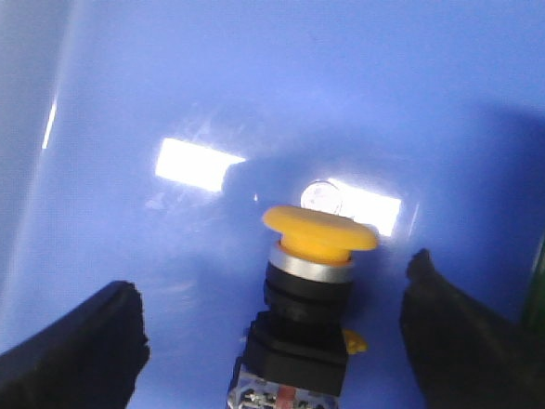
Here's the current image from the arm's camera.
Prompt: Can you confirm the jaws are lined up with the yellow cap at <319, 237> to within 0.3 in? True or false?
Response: false

